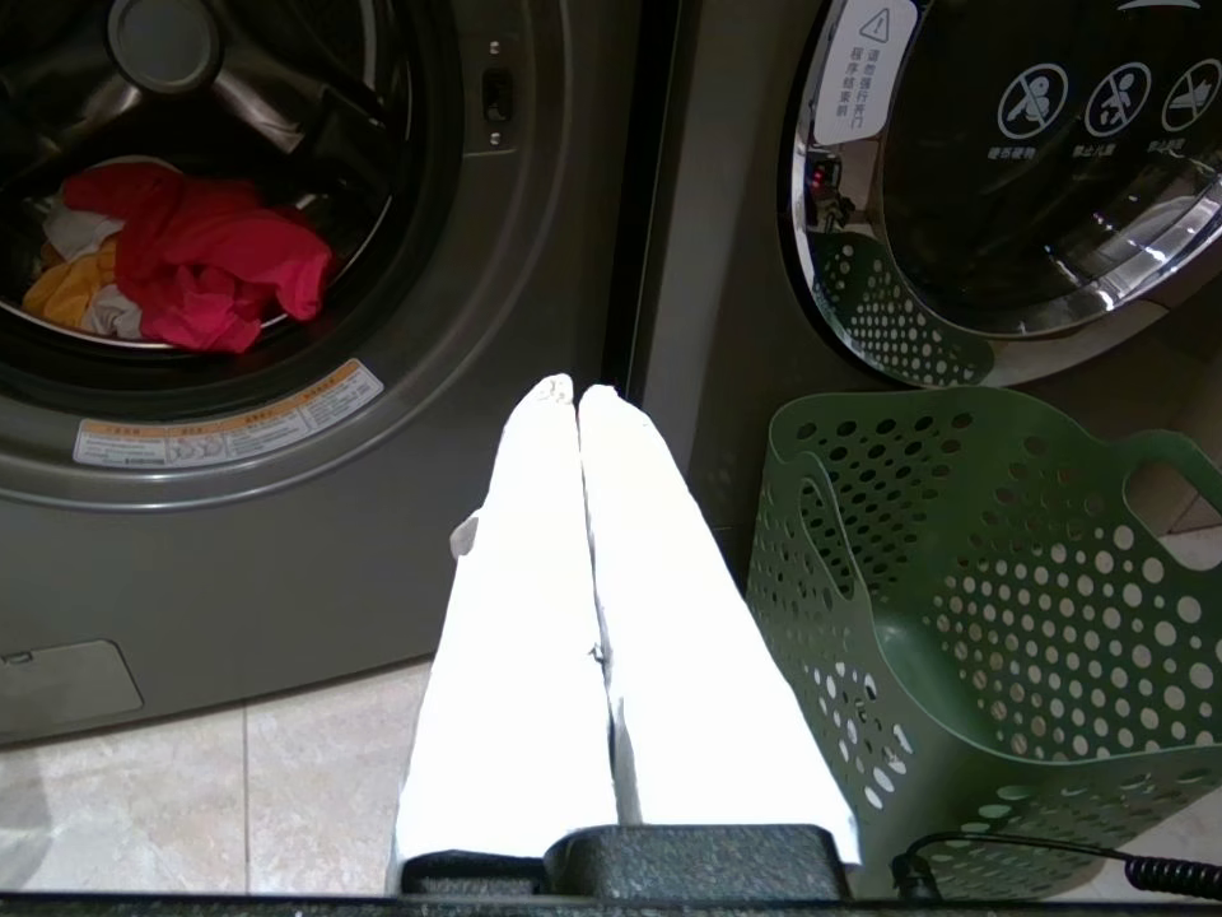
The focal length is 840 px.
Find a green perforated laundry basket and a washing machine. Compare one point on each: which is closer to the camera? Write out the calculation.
Green perforated laundry basket: pixel (1050, 679), depth ~ 73.7 cm
Washing machine: pixel (971, 176), depth ~ 63.8 cm
Depths: 63.8 < 73.7
Answer: washing machine
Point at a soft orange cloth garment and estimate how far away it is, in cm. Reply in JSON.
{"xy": [71, 282], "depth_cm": 72.4}
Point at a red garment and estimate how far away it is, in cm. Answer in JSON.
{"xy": [219, 256], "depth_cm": 69.1}
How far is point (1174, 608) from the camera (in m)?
0.621
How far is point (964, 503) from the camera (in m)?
0.824
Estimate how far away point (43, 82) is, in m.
0.906
